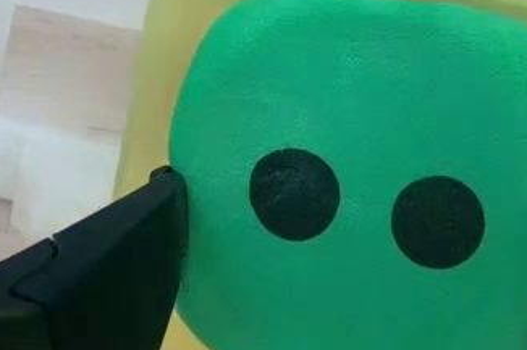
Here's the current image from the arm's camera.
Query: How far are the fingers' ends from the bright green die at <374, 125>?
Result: From the fingertips, the distance to the bright green die at <374, 125> comes to 2.0 centimeters.
